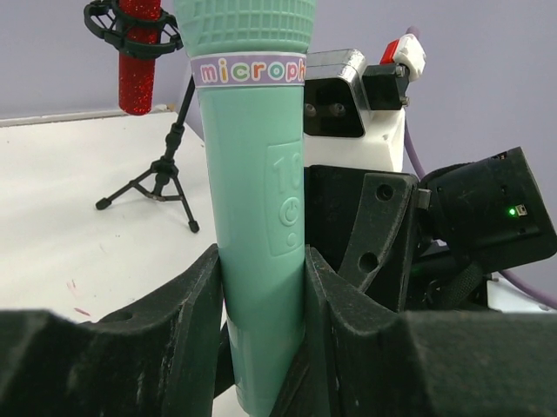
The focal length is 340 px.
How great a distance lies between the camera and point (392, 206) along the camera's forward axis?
152mm

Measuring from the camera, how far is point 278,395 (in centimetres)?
13.8

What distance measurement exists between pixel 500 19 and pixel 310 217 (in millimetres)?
464

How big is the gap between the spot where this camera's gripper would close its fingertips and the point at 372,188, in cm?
5.8

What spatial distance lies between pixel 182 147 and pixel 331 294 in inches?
27.81

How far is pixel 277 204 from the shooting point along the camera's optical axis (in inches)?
4.51

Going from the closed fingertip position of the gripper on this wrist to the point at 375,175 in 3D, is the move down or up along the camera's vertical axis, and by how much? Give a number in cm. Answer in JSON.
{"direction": "up", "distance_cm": 3.6}

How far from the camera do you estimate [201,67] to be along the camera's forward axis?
102mm

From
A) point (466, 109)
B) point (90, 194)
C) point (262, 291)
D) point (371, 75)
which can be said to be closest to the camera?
point (262, 291)

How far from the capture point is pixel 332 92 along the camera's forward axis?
167 millimetres

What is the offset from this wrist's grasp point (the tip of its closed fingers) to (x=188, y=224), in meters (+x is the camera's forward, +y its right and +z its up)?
(0.453, -0.157, -0.002)

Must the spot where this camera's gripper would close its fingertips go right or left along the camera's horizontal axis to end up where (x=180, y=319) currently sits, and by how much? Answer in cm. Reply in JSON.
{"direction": "left", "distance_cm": 1.7}

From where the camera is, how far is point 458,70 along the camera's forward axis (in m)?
0.500

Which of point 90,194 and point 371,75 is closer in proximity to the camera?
point 371,75

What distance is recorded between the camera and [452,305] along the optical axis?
0.222 m

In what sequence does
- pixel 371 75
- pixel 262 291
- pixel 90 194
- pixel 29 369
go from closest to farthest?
pixel 29 369 < pixel 262 291 < pixel 371 75 < pixel 90 194

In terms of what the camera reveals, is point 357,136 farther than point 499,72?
No

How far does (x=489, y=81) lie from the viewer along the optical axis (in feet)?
1.580

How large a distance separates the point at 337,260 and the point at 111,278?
0.397 metres

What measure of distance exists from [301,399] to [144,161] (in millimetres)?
618

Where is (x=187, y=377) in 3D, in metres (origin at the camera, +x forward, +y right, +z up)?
(0.085, -0.024, -0.042)

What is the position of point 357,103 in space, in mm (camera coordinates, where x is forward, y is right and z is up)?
(167, 38, 54)

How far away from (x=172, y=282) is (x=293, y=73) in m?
0.073

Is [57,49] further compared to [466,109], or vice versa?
[57,49]

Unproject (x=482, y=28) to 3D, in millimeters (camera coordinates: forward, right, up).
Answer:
(467, 280, 256)

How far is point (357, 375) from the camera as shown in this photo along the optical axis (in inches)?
2.17

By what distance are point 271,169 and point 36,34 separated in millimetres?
612
